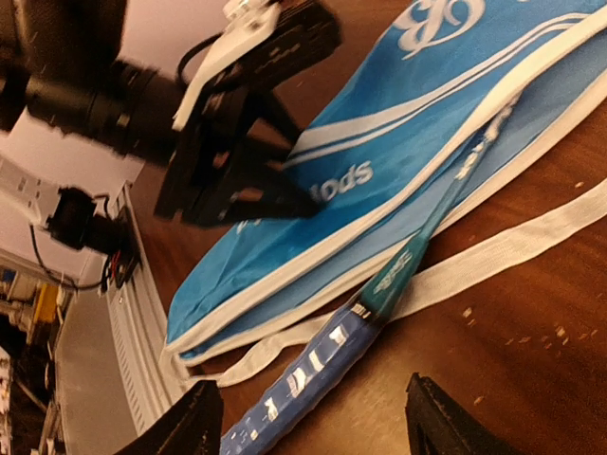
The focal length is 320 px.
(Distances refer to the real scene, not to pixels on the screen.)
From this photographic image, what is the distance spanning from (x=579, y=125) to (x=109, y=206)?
803 millimetres

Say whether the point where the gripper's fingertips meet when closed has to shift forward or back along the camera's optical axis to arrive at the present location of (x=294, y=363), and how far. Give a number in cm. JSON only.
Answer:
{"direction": "forward", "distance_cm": 7.6}

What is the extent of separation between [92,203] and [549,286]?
561mm

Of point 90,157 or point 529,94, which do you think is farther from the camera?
point 90,157

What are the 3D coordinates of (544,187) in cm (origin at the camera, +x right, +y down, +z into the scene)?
(12.5, -2.0, 13.7)

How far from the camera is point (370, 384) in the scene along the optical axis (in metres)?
0.159

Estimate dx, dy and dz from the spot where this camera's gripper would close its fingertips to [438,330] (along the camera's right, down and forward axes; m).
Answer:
(0.065, -0.001, 0.057)

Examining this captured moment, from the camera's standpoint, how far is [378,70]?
7.93 inches

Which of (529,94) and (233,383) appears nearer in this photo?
(529,94)

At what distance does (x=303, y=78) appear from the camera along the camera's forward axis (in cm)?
32.5

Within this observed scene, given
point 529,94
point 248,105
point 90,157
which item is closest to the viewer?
point 529,94

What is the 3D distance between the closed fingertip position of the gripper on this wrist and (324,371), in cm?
6.8

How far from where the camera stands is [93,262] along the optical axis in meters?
0.600

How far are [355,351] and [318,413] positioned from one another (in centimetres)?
5.4

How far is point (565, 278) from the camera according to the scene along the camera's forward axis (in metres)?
0.116

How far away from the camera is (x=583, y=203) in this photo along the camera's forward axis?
12.0cm

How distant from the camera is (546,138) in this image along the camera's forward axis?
0.138 meters

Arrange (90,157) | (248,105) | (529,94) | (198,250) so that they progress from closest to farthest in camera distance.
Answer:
(529,94) → (248,105) → (198,250) → (90,157)

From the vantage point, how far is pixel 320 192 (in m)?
0.221

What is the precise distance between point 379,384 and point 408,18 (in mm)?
238

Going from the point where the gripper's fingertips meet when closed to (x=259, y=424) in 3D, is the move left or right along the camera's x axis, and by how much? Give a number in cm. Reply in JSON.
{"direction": "left", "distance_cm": 3.1}

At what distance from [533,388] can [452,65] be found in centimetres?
18.9

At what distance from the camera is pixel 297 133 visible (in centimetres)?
22.3

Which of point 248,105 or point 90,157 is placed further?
point 90,157

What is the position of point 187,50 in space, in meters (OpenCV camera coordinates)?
(-0.256, -0.371, 0.581)

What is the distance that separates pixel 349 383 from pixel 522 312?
0.331ft

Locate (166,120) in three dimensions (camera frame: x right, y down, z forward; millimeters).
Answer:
(-79, -59, 162)
